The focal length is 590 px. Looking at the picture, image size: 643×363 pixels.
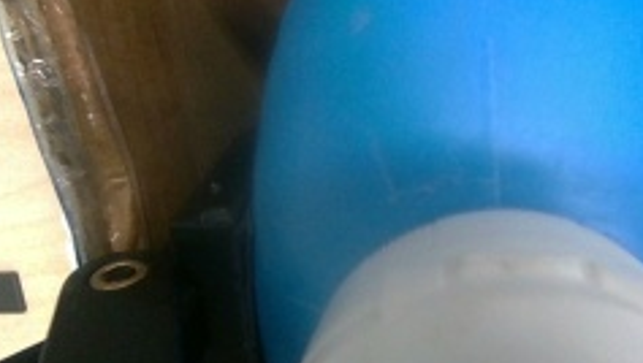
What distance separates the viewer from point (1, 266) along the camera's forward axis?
308mm

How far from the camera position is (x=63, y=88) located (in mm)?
61

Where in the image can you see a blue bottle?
(489, 74)

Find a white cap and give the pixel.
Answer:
(524, 353)

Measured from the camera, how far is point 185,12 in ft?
0.30

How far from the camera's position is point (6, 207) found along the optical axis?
0.968 feet

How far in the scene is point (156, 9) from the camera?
0.09 m
